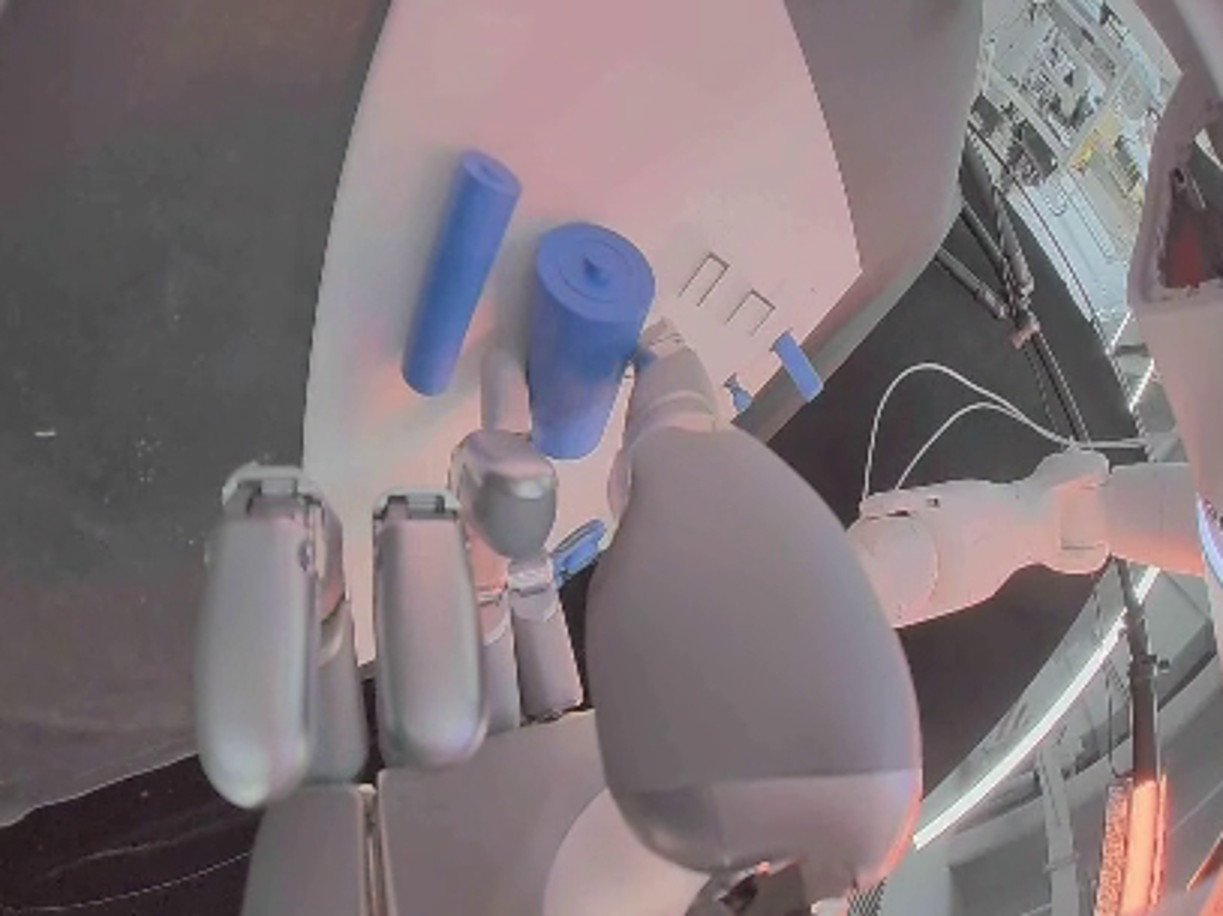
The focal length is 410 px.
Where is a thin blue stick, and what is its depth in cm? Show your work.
Position in the image: (461, 268)
Edge pixels: (417, 393), (495, 159)
Size in pixels = √((495 - 417)² + (393 - 159)²) = 247 px
Physical size ≈ 5.3 cm
Depth = focal length · physical size / size in pixels = 410 · 5.3 / 247 = 8.8 cm
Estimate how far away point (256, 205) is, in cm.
5.8
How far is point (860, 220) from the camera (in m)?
0.228
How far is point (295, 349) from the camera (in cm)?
8.8
